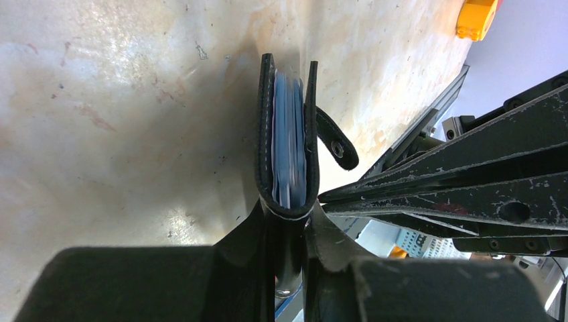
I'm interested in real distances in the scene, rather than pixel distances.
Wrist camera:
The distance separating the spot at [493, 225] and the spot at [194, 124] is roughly 5.6 inches.
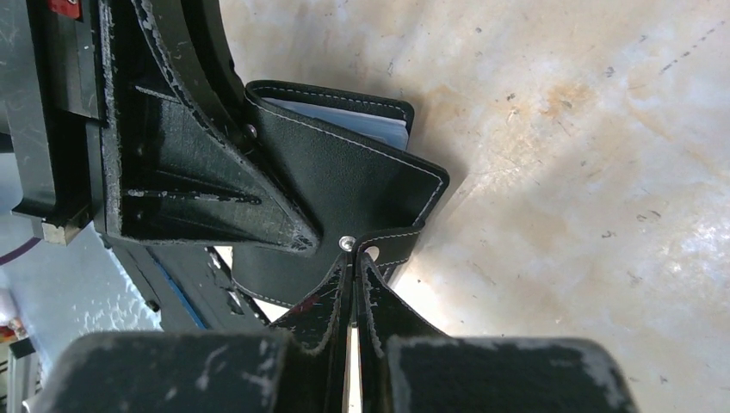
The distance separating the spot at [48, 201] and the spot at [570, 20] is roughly 7.3 inches.
